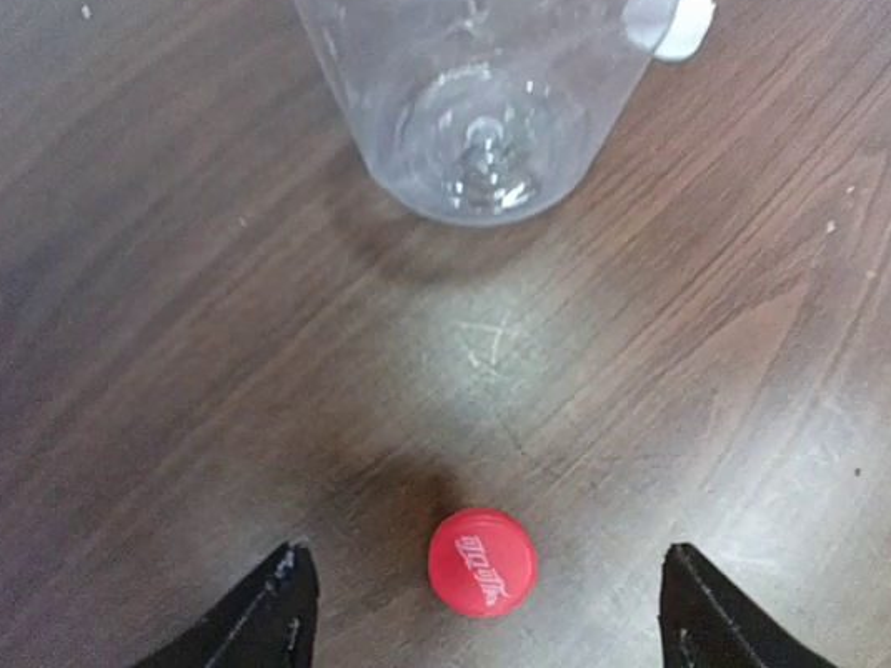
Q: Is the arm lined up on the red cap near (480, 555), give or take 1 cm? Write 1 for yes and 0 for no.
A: 0
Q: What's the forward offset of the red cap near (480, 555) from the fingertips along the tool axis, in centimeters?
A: 3.2 cm
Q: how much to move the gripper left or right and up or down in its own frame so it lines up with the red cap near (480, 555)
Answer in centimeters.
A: left 0.2 cm, down 3.5 cm
